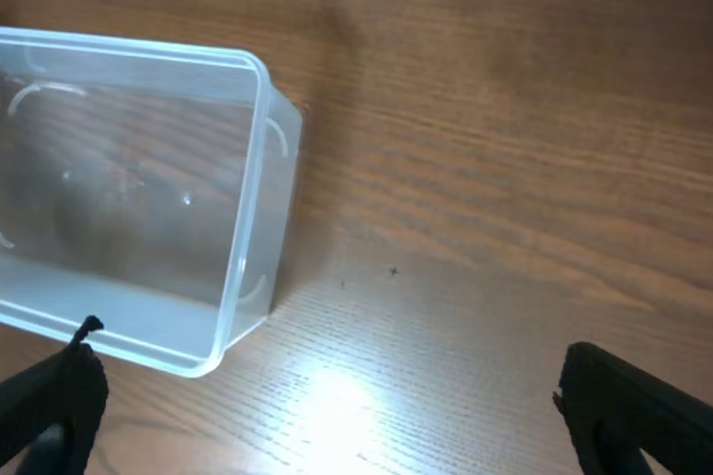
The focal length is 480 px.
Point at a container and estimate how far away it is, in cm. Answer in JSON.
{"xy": [78, 158], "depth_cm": 40.9}
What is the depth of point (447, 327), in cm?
32.4
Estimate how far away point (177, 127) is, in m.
0.384
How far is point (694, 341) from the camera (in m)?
0.285
